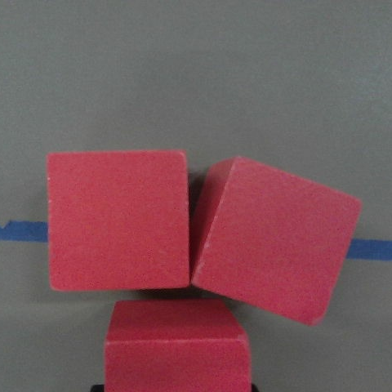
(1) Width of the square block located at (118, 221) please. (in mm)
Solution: 50 mm
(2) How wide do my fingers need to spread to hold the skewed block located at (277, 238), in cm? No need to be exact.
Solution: 6 cm
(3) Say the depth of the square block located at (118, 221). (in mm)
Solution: 137 mm
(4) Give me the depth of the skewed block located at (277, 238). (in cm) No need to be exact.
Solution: 14 cm
